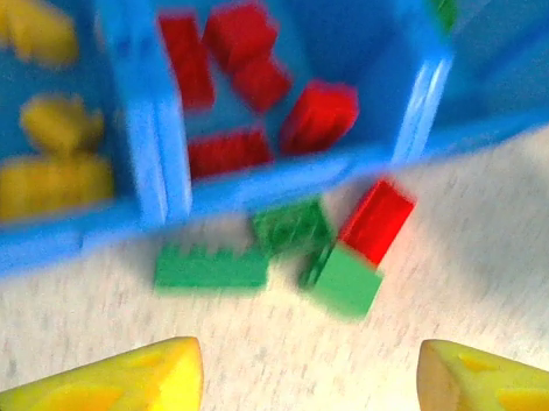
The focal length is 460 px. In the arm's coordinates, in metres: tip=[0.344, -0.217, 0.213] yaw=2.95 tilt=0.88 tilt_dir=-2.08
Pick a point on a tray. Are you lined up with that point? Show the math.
Tray: pixel (71, 236)
Where the gripper would land, going straight down: (194, 361)
Offset right in the picture ≈ -0.069 m
Offset up in the picture ≈ 0.056 m
Picture right, in the arm's axes = (cos(yaw), sin(yaw)) = (cos(2.95), sin(2.95)) = (-0.982, 0.190)
Picture up, in the arm's axes = (-sin(yaw), cos(yaw)) = (-0.190, -0.982)
Move = offset right × picture right + offset up × picture up = -0.069 × (-0.982, 0.190) + 0.056 × (-0.190, -0.982) = (0.057, -0.068) m
New position = tip + move = (0.344, -0.217) + (0.057, -0.068) = (0.401, -0.285) m
Distance to move = √(0.057² + (-0.068)²) = 0.089 m
Lined up (within 0.02 m)? 0.089 ≥ 0.02, so no
